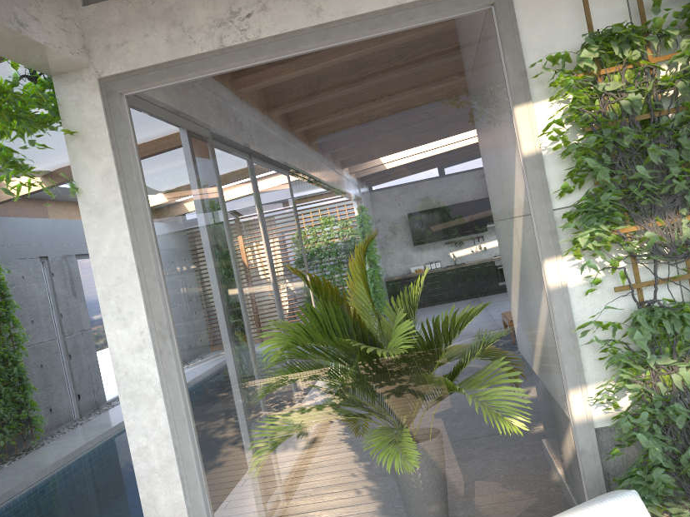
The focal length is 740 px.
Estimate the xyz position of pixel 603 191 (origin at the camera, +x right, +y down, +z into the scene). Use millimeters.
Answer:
(1004, -258, 2890)

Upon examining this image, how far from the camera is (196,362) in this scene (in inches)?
131

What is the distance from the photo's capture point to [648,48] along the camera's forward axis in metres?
2.92

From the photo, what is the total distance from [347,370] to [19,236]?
8395 millimetres

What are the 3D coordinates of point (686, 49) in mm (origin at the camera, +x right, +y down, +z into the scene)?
(1310, -803, 2875)

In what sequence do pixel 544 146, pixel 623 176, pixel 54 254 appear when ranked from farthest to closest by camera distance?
pixel 54 254, pixel 544 146, pixel 623 176

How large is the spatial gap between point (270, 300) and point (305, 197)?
48 cm

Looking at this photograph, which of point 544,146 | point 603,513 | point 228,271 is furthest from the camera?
point 228,271

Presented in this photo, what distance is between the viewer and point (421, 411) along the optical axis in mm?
3221

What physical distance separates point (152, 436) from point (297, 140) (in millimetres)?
1483

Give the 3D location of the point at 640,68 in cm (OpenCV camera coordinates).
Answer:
(114, -73, 289)

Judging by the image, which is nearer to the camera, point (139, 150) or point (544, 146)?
point (544, 146)

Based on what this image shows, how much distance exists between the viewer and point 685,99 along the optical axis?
9.95 feet

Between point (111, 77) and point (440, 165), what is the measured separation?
1.51 meters

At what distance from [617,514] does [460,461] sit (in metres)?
1.00

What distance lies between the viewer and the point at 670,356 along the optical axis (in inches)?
116

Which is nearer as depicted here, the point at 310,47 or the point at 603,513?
the point at 603,513

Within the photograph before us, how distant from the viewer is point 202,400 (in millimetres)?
3337

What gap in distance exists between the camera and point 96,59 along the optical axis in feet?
10.8

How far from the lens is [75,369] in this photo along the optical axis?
11.0 m

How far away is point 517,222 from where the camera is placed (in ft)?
10.3

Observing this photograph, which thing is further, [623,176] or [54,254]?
[54,254]

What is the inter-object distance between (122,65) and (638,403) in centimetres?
262
